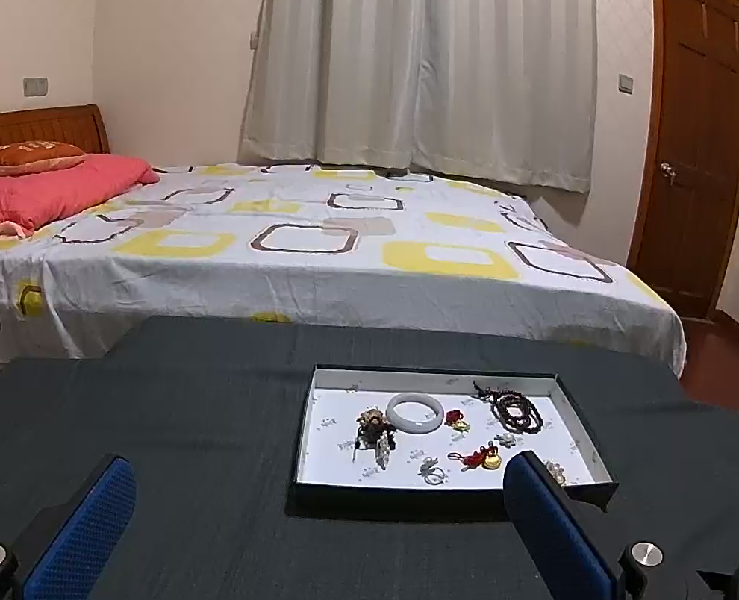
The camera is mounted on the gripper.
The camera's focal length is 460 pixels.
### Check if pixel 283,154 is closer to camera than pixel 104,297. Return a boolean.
false

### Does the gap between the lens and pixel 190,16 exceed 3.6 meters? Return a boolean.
false

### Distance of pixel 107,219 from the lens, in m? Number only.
1.12

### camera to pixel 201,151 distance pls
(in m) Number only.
2.11

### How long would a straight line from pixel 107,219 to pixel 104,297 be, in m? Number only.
0.44

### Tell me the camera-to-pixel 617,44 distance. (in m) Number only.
1.83

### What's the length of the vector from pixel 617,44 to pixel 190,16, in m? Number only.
2.14

